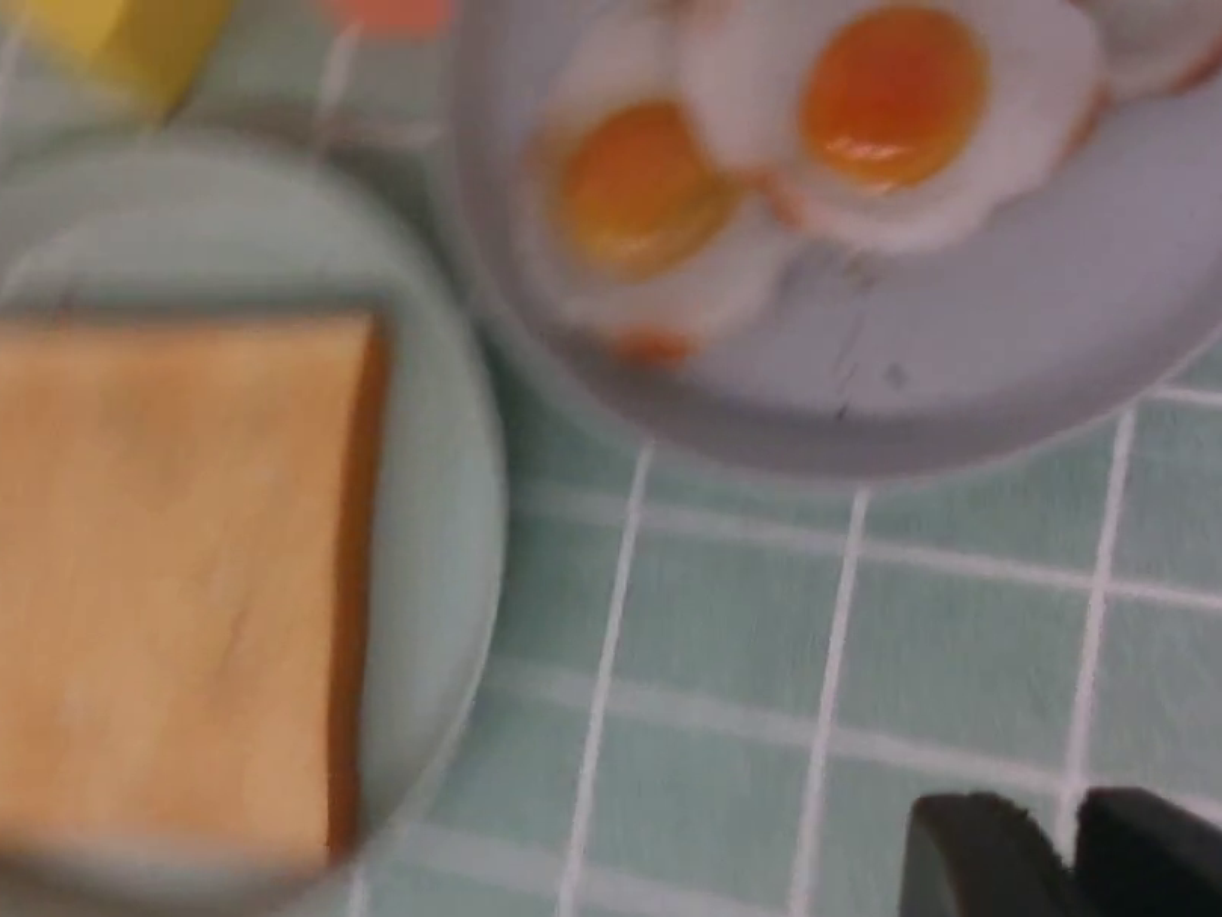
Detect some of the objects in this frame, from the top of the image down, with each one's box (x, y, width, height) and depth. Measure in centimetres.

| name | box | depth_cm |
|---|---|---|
| fried egg | [512, 0, 283, 366] | 30.9 |
| fried egg | [677, 0, 429, 254] | 29.1 |

